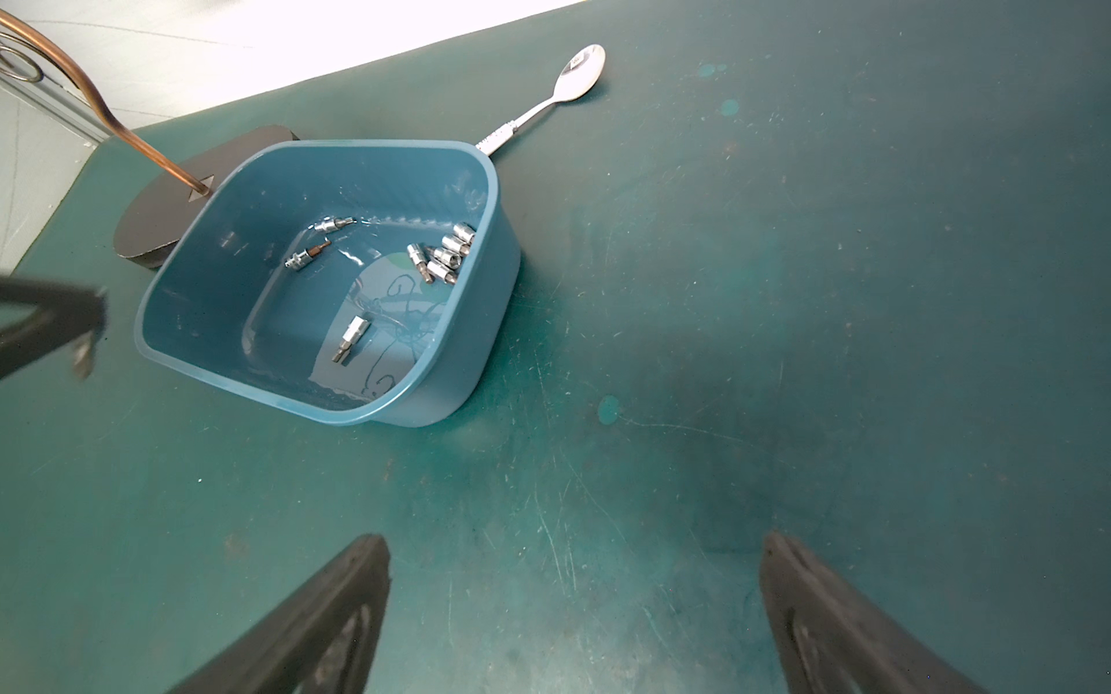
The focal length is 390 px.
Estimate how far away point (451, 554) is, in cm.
21.2
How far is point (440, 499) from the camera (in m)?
0.226
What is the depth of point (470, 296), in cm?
20.9
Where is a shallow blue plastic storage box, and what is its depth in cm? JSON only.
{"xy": [241, 321], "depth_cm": 30.4}
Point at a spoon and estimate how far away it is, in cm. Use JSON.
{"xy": [580, 73], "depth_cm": 32.6}
